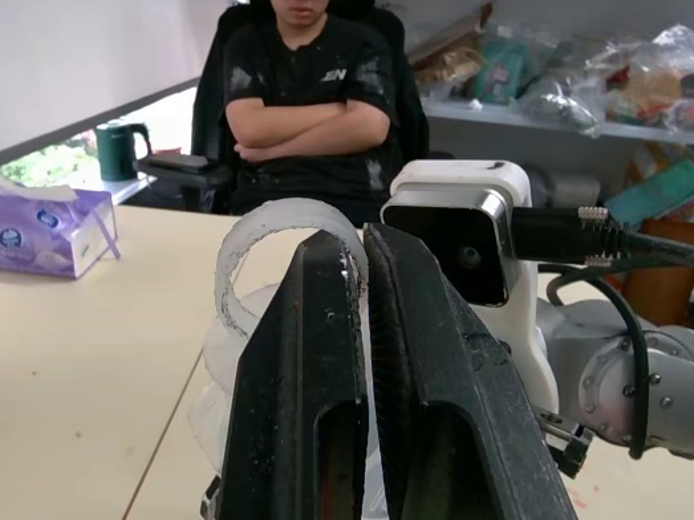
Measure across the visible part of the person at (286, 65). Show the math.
Physical size ≈ 37.7 cm
Endpoints: (223, 65), (392, 65)
Size in pixels = 392 − 223 = 169 px
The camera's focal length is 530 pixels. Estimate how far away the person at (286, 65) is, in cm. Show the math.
Distance from the camera = focal length × physical size ÷ size in pixels = 530 × 37.7 ÷ 169 = 118.2 cm
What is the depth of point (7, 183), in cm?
51.8
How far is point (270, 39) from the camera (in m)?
1.159
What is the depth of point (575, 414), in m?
0.233
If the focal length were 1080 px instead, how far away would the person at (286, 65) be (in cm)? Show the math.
Distance from the camera = focal length × physical size ÷ size in pixels = 1080 × 37.7 ÷ 169 = 240.9 cm
